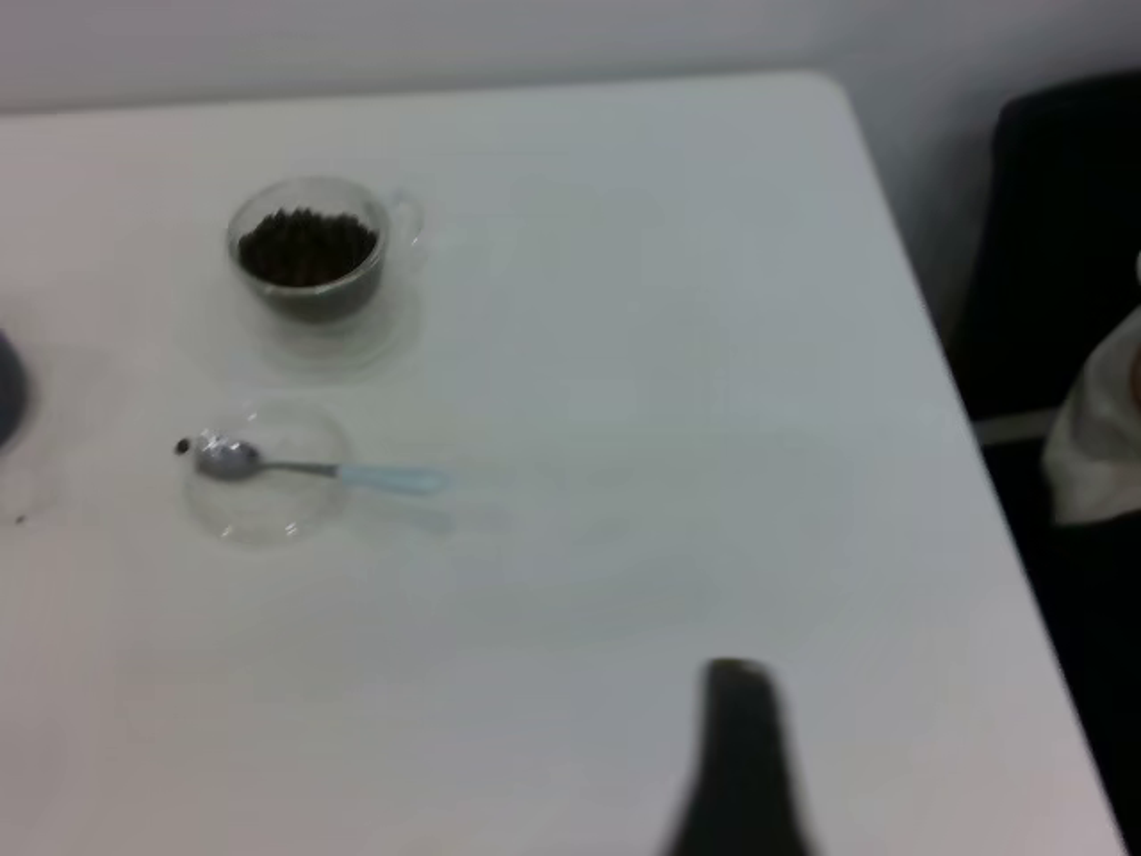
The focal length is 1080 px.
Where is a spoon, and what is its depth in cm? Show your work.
Location: (227, 459)
Edge pixels: (193, 453), (434, 492)
Apparent size = sqrt((434 - 193)**2 + (492 - 453)**2) = 244 px
True size ~ 13.0 cm
Distance = focal length * true size / apparent size = 1080 * 13.0 / 244 = 57.5 cm
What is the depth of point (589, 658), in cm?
52.3
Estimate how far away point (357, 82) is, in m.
0.762
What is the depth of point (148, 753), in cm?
49.8
